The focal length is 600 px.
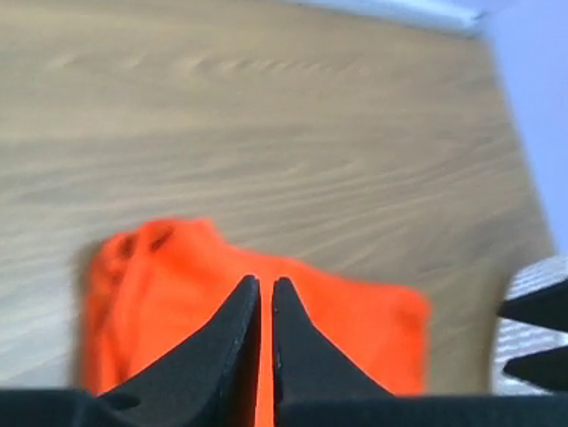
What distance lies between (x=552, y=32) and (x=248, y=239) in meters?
0.553

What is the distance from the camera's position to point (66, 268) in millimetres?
303

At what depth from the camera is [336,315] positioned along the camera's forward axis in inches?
15.97

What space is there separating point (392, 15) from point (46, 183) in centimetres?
43.6

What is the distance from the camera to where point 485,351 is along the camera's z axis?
0.561m

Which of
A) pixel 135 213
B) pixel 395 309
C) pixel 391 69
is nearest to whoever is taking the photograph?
pixel 135 213

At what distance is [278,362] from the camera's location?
3.58 inches

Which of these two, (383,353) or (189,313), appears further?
(383,353)

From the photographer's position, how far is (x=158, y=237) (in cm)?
33.1

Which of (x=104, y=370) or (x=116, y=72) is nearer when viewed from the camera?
(x=104, y=370)

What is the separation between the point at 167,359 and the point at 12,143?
0.247 m

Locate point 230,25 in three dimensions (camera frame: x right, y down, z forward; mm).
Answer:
(-40, -138, 438)

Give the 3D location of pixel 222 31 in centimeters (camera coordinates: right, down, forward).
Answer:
(-4.5, -13.2, 43.1)

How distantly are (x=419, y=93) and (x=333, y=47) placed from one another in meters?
0.131

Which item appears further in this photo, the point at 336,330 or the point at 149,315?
the point at 336,330

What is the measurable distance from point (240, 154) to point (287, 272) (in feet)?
0.288

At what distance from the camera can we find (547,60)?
74.5 centimetres

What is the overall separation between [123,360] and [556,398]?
288 mm

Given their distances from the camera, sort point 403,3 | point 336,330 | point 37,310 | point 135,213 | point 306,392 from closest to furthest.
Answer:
point 306,392 → point 37,310 → point 135,213 → point 336,330 → point 403,3

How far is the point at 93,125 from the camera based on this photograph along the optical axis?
1.105ft

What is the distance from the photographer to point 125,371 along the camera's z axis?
298 millimetres

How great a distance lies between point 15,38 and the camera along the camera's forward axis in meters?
0.318

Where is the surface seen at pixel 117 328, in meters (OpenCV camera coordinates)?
(-0.083, 0.058, 0.297)
